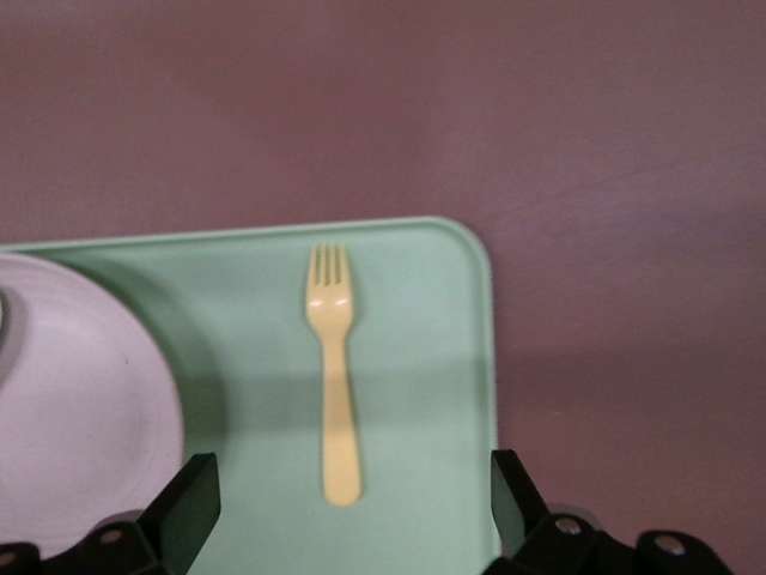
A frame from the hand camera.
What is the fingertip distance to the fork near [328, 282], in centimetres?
12.2 centimetres
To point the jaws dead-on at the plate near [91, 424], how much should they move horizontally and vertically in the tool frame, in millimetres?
left by 163 millimetres, down by 33 millimetres
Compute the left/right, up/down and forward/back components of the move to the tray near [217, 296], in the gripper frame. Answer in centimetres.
left by 8.7 centimetres, up by 4.3 centimetres, forward by 11.3 centimetres
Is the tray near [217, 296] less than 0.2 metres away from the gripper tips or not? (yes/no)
yes
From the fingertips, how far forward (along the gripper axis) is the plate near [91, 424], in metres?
0.107 metres
